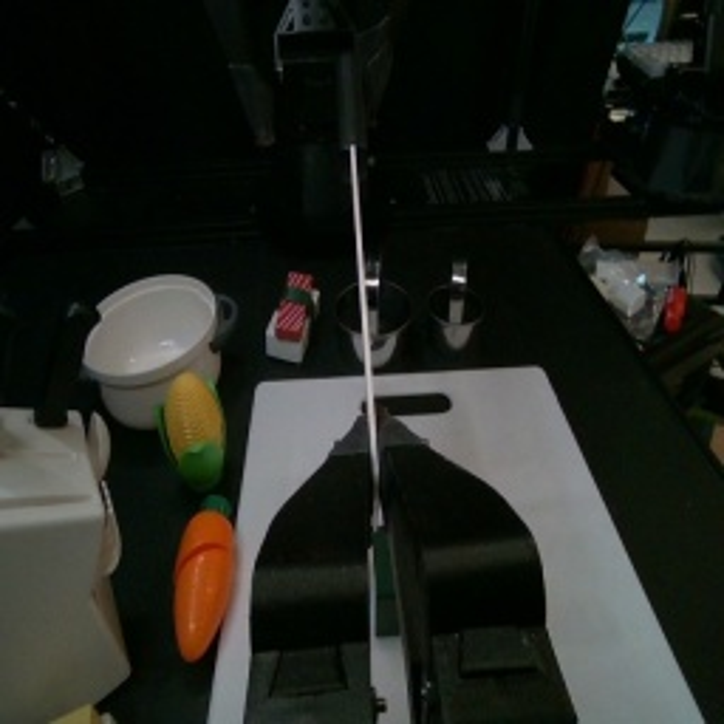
[request] Please verify whether the lens is less than 20 cm from the black table at pixel (666, 541).
[reply] no
[request] Camera distance of the white cutting board at pixel (558, 487)? Round it. Tell me briefly.
[reply] The range from the camera to the white cutting board at pixel (558, 487) is 36 cm.
[request] distance from camera to point (159, 315)? Round it. Tell me briefly.
[reply] Point (159, 315) appears at a camera distance of 43 cm.
[request] which one is more distant point (219, 524) or point (46, 603)
Tell me briefly.
[reply] Comparing point (46, 603) and point (219, 524), the more distant object is point (219, 524).
